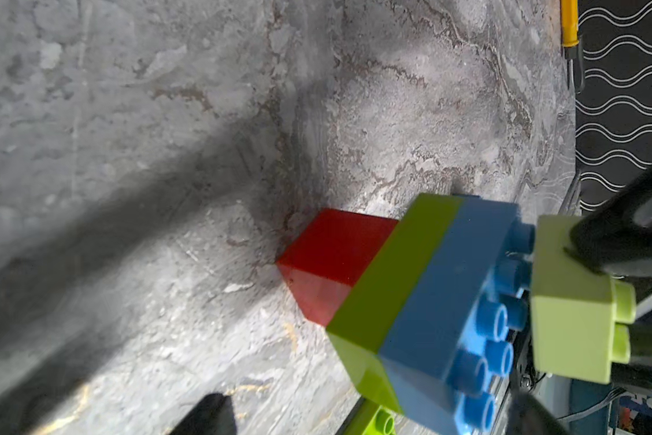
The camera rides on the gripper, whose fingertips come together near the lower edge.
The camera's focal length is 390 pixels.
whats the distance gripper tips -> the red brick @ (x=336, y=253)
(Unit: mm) Close to 57 millimeters.
